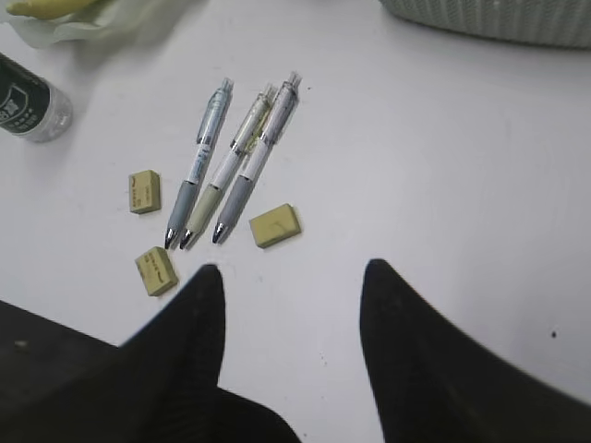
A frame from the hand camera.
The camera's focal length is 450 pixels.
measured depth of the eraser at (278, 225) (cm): 30.8
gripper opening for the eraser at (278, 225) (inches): 0.8
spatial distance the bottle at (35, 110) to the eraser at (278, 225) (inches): 9.2
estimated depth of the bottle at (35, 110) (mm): 378
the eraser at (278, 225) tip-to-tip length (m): 0.033
